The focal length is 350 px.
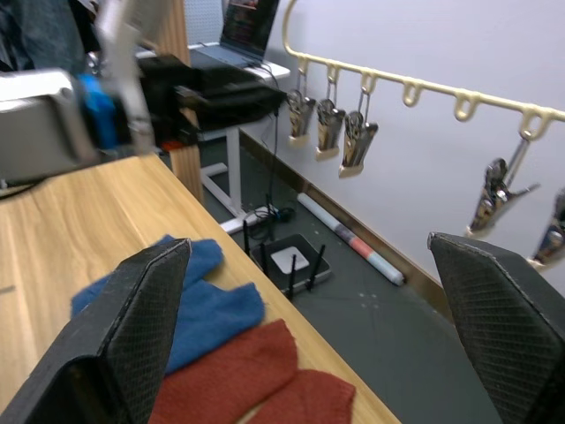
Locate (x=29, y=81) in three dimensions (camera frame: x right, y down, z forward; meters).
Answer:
(-0.151, -0.076, 0.200)

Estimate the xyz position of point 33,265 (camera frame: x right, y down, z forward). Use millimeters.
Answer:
(-312, 69, 421)

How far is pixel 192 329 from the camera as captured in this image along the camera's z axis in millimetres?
342

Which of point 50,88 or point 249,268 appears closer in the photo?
point 50,88

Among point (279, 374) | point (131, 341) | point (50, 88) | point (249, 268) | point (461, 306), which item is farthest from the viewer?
point (249, 268)

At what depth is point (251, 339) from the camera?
33.6 cm

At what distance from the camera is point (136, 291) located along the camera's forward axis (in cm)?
7.0

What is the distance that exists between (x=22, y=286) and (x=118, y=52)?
1.130ft

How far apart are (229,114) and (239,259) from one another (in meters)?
0.236

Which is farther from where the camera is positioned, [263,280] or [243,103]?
[263,280]

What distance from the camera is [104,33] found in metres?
0.184

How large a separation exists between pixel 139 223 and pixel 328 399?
0.346 meters

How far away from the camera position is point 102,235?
1.539 feet

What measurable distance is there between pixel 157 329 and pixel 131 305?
14 mm

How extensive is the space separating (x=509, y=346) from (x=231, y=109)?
210 millimetres

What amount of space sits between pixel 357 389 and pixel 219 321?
0.482ft

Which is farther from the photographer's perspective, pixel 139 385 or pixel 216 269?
pixel 216 269

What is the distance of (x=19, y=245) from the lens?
1.461ft

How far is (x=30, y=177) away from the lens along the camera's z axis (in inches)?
8.07

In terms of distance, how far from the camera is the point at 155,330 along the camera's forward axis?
76mm

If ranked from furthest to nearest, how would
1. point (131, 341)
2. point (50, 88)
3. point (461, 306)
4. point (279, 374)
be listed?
point (279, 374), point (50, 88), point (461, 306), point (131, 341)

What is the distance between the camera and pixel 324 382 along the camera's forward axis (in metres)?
0.306

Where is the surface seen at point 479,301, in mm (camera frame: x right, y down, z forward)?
(46, 22, 80)
